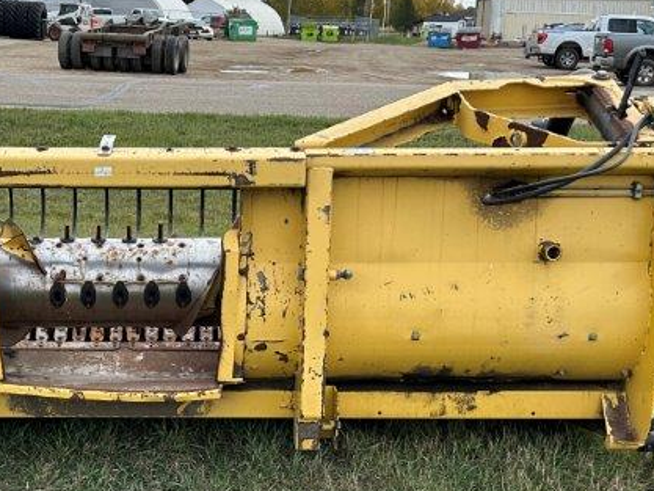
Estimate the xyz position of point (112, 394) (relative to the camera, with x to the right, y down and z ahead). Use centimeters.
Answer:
(-67, 47, 366)

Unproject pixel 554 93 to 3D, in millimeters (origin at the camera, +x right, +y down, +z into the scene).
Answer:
(833, -558, 4663)

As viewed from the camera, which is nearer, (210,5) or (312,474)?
(312,474)

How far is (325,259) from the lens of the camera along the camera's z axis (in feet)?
12.4

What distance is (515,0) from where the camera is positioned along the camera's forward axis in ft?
230

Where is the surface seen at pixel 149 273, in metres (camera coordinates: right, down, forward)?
(-0.63, 0.10, 4.16)

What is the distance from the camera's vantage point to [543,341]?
4.01 m

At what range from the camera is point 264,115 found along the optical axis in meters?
13.8

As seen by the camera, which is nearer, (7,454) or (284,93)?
(7,454)

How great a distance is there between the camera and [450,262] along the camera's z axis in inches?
156

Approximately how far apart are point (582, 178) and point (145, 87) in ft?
50.4

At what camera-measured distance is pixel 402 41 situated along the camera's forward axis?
82.2 metres

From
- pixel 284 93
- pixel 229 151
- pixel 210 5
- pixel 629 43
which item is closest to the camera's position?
pixel 229 151

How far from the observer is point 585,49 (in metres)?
31.3

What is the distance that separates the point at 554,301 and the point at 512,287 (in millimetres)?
146

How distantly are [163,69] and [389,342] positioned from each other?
20.0m

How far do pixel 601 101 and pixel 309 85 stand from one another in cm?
1656

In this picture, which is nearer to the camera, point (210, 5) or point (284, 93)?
point (284, 93)

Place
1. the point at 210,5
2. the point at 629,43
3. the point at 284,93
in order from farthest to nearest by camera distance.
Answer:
the point at 210,5, the point at 629,43, the point at 284,93

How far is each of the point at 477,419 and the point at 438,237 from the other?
0.64 metres

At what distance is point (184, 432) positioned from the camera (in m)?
4.20

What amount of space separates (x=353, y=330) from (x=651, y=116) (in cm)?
120

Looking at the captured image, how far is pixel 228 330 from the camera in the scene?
3.82m
